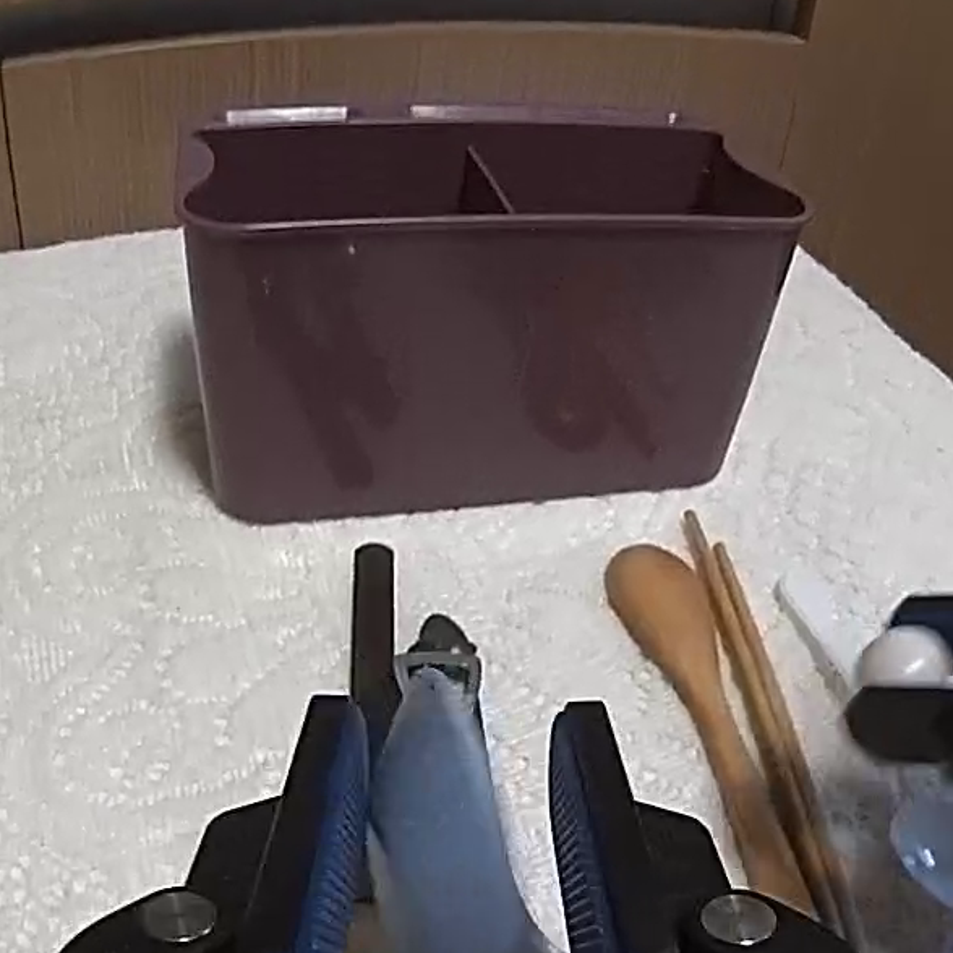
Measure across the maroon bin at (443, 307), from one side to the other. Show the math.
Actual size ≈ 13.0 cm
Edges: (484, 110), (516, 499)
Size in the image = √((516 - 484)² + (499 - 110)²) = 390 px
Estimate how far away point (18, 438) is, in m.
0.33
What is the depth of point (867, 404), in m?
0.39
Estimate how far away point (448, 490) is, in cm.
31.6
